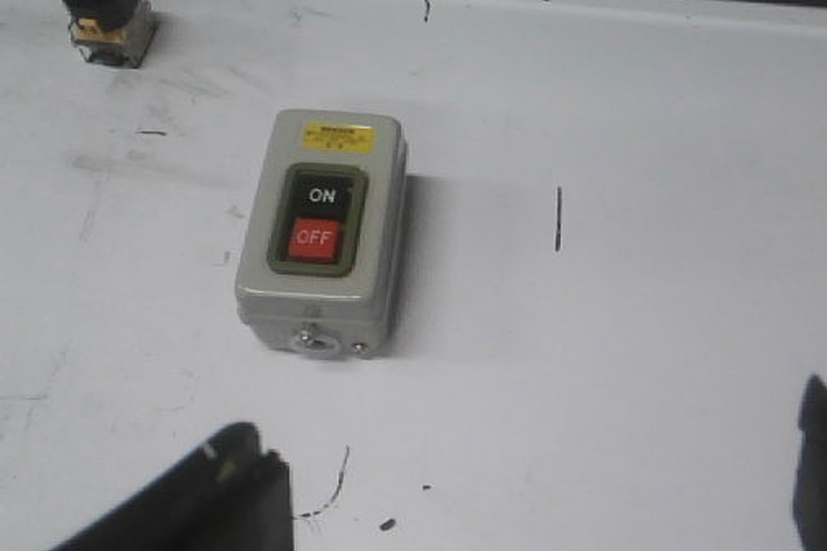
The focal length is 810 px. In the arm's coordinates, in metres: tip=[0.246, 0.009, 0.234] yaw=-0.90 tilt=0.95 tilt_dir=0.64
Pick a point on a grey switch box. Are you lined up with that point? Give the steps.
Grey switch box: pixel (323, 239)
Spot straight below the gripper: below the image
Gap right in the image ≈ -0.078 m
Gap up in the image ≈ 0.145 m
Image right, in the arm's axes = (cos(yaw), sin(yaw)) = (cos(-0.90), sin(-0.90)) = (0.622, -0.783)
Image up, in the arm's axes = (-sin(yaw), cos(yaw)) = (0.783, 0.622)
Move = gap right * image right + gap up * image up = -0.078 * (0.622, -0.783) + 0.145 * (0.783, 0.622) = (0.065, 0.151) m
New position = tip + move = (0.246, 0.009) + (0.065, 0.151) = (0.311, 0.160) m
Length of the move = sqrt(0.065^2 + 0.151^2) = 0.164 m
Lined up (within 0.02 m)? 0.164 >= 0.02, so no
